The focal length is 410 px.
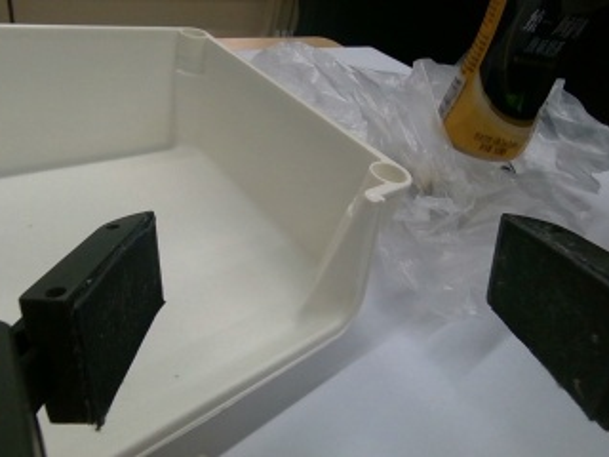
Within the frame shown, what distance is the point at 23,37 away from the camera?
0.209m

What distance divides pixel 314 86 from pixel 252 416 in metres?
0.234

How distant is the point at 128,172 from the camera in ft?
0.872

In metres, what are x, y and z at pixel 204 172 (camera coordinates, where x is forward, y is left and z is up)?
(0.283, 0.070, 0.039)

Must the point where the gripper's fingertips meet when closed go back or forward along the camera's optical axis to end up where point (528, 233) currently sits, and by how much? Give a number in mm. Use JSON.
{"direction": "back", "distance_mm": 22}

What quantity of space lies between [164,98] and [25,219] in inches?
4.69

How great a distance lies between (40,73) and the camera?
22.2cm

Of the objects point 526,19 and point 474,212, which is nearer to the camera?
point 526,19

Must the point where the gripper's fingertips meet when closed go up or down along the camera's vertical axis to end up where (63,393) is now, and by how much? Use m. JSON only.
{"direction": "down", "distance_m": 0.026}

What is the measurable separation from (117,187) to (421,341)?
0.200m

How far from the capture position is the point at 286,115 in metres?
0.227

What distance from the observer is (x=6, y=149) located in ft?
0.751

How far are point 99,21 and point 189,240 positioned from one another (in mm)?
1533

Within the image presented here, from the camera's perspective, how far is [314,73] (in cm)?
31.8

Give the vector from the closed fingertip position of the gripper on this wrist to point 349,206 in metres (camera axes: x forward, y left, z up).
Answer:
(0.089, -0.017, 0.013)

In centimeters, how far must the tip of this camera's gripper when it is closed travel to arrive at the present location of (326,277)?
8.2

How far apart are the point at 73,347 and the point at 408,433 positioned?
15.8 centimetres

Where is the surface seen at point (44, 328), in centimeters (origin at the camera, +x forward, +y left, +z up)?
(6.3, 4.1, -1.6)

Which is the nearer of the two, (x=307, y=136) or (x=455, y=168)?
(x=307, y=136)

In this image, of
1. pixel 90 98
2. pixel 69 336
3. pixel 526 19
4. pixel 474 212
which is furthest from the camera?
pixel 474 212

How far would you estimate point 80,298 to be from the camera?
0.212 feet

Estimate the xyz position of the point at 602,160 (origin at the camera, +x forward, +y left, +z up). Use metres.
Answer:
(0.352, -0.246, 0.056)

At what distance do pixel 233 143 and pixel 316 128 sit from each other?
77 mm

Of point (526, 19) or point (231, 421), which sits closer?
point (231, 421)

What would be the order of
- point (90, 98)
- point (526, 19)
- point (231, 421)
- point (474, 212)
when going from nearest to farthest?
point (231, 421) → point (526, 19) → point (90, 98) → point (474, 212)

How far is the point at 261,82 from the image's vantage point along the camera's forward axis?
236 millimetres

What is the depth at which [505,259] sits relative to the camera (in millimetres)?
98
